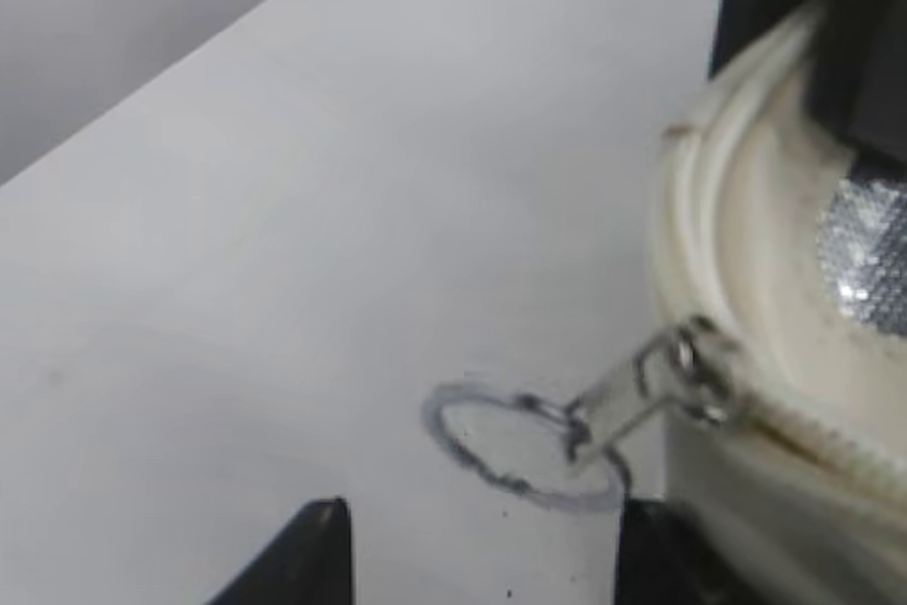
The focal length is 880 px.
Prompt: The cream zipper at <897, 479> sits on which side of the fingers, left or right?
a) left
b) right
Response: b)

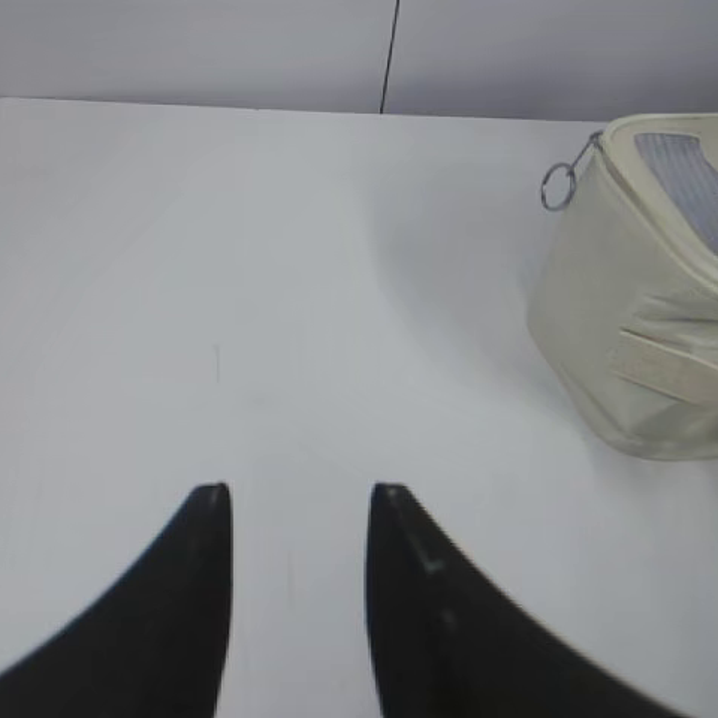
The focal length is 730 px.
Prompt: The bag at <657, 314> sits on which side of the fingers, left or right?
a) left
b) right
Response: b)

